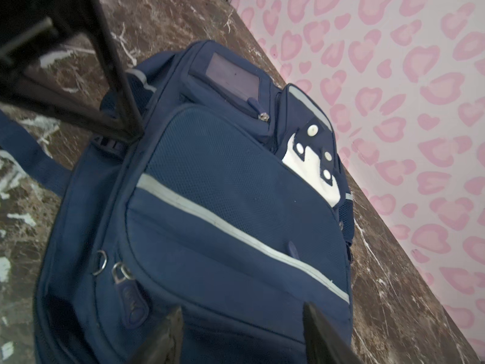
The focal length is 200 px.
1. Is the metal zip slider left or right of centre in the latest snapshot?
left
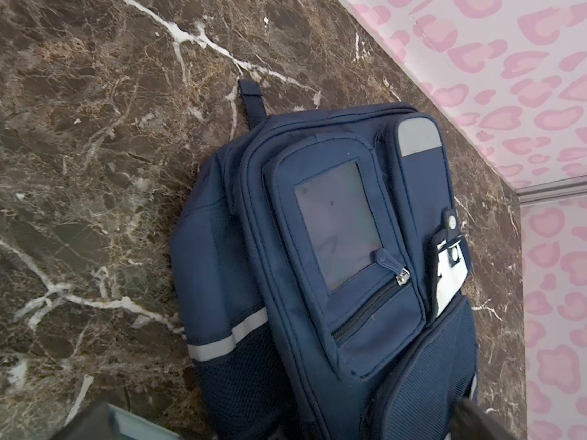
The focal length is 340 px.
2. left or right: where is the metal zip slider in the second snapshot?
right
